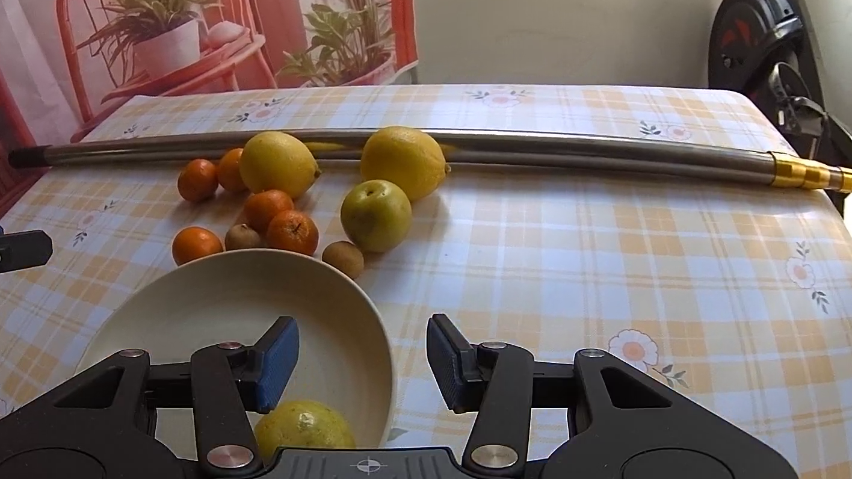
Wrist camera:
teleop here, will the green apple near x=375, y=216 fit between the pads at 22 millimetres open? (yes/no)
No.
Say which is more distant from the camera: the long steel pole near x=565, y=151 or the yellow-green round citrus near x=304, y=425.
The long steel pole.
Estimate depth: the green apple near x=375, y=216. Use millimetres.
280 millimetres.
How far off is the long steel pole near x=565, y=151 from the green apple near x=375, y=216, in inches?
6.4 inches.
